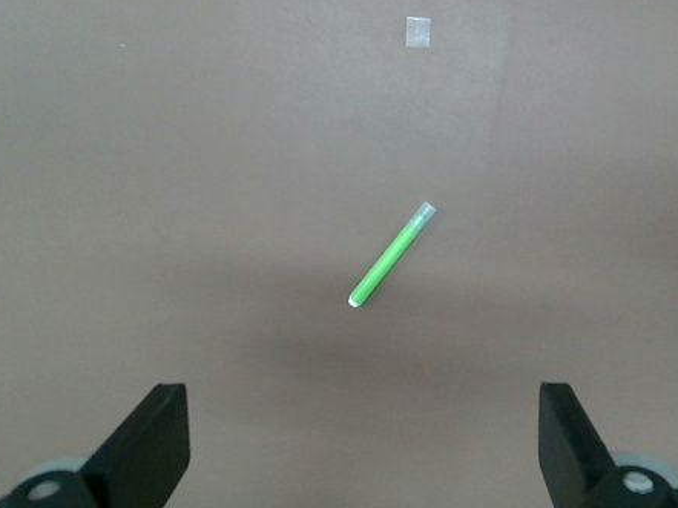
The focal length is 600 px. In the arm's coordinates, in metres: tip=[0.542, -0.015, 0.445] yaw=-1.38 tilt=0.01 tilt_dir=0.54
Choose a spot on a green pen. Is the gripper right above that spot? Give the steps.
Green pen: pixel (425, 211)
Spot straight below the gripper: (395, 199)
Offset right in the image: about 0.031 m
Offset up in the image: about -0.012 m
Image right, in the arm's axes = (cos(yaw), sin(yaw)) = (cos(-1.38), sin(-1.38)) = (0.190, -0.982)
Image up, in the arm's axes = (-sin(yaw), cos(yaw)) = (0.982, 0.190)
Move = offset right * image right + offset up * image up = 0.031 * (0.190, -0.982) + (-0.012) * (0.982, 0.190) = (-0.006, -0.033) m
Target = tip + move = (0.542, -0.015) + (-0.006, -0.033) = (0.536, -0.048) m
Distance to move = sqrt((-0.006)^2 + (-0.033)^2) = 0.034 m
Lined up (within 0.02 m)? 0.034 >= 0.02, so no
